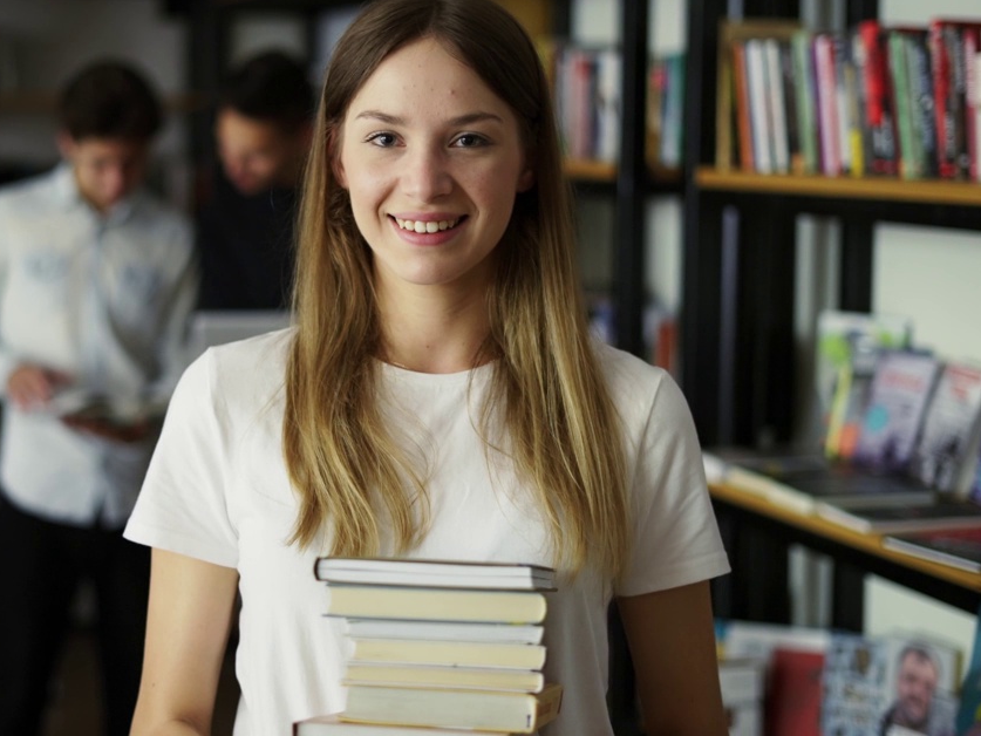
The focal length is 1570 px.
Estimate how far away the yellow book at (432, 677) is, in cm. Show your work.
Endpoints: (344, 674), (545, 682)
Real size: about 16.7 cm
Size in pixels = sqrt((545 - 344)^2 + (682 - 674)^2) = 201 px
Depth = focal length * real size / size in pixels = 1570 * 16.7 / 201 = 130.4 cm
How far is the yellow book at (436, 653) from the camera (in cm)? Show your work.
Endpoints: (351, 651), (545, 658)
Real size: about 16.0 cm
Size in pixels = sqrt((545 - 351)^2 + (658 - 651)^2) = 194 px
Depth = focal length * real size / size in pixels = 1570 * 16.0 / 194 = 129.5 cm
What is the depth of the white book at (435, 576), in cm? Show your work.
Endpoints: (313, 570), (555, 579)
Real size: about 19.9 cm
Size in pixels = sqrt((555 - 313)^2 + (579 - 570)^2) = 242 px
Depth = focal length * real size / size in pixels = 1570 * 19.9 / 242 = 129.1 cm
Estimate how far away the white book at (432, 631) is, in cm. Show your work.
Endpoints: (345, 628), (543, 635)
Real size: about 16.4 cm
Size in pixels = sqrt((543 - 345)^2 + (635 - 628)^2) = 198 px
Depth = focal length * real size / size in pixels = 1570 * 16.4 / 198 = 130.0 cm
